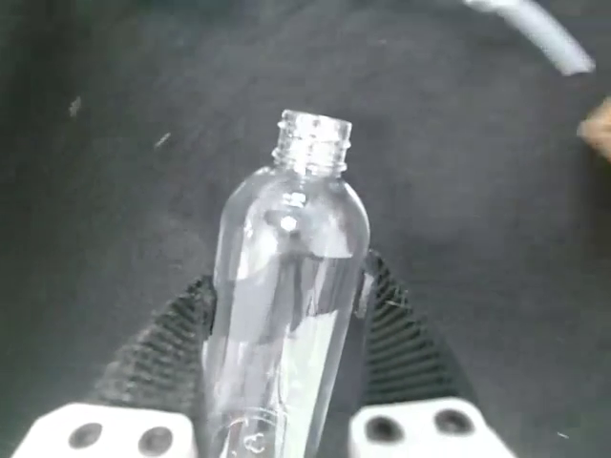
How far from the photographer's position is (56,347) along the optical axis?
6.09 inches

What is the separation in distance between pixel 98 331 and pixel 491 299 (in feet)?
0.438

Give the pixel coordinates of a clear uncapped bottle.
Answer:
(287, 247)

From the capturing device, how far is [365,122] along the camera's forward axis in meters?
0.127

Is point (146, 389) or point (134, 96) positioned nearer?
point (146, 389)

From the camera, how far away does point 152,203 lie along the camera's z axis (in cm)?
13.8

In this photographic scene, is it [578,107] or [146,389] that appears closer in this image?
[146,389]

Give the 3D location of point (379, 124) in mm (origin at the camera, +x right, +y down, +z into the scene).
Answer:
(23, -29, 127)

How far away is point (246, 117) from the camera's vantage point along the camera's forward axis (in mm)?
128

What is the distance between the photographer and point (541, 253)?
0.136 metres

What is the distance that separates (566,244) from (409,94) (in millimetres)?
68

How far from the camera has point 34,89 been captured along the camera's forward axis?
5.05 inches

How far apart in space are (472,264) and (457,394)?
2.44 inches

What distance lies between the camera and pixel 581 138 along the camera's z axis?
0.411 feet

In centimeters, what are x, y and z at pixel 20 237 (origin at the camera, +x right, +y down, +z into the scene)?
(-9.2, 0.5, 14.3)

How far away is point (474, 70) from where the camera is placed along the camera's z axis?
12.1cm

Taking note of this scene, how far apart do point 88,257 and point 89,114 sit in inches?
1.84
